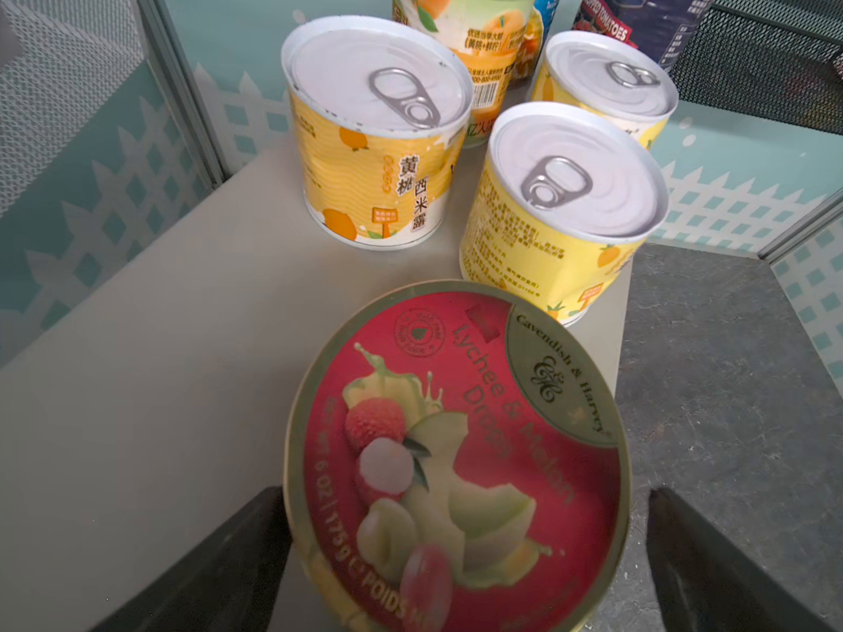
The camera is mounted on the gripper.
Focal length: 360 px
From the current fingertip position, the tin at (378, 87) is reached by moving 3.2 cm left, 9.6 cm up and 10.0 cm forward.
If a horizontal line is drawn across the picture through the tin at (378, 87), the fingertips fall below it.
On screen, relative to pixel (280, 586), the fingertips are higher.
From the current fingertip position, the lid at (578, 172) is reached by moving 4.6 cm right, 6.8 cm up and 8.7 cm forward.
